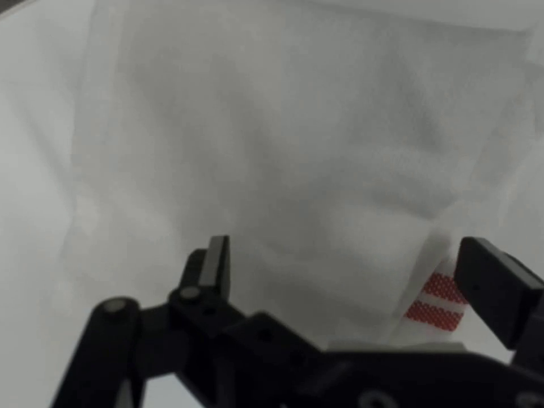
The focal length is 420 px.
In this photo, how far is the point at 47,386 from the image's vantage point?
9.29 inches

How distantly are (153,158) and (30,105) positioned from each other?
0.062 m

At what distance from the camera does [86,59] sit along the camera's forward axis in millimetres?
176

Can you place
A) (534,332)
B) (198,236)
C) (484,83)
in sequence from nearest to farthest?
1. (534,332)
2. (484,83)
3. (198,236)

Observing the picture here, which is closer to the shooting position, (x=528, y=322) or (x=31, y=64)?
(x=528, y=322)

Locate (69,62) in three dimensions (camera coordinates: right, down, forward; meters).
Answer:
(-0.088, -0.061, 0.179)

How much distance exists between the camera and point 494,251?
147 mm

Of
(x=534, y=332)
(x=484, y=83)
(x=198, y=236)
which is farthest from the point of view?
(x=198, y=236)

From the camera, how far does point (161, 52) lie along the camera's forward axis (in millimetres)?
169

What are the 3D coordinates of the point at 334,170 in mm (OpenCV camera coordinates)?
(26, -14, 174)

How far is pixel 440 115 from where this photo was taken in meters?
0.162

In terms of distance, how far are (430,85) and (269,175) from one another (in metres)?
0.073

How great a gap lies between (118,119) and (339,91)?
0.095 m

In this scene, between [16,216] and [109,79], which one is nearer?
[109,79]

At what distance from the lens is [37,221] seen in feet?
0.670

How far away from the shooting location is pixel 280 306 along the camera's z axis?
0.646 feet

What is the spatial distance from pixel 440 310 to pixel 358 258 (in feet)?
0.150

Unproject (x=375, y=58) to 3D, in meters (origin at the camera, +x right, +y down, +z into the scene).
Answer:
(0.040, -0.056, 0.161)

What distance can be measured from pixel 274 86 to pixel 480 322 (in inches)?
5.81

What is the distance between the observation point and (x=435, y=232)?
0.590 feet

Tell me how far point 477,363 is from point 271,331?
4.7 cm

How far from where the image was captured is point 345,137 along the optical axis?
6.68 inches
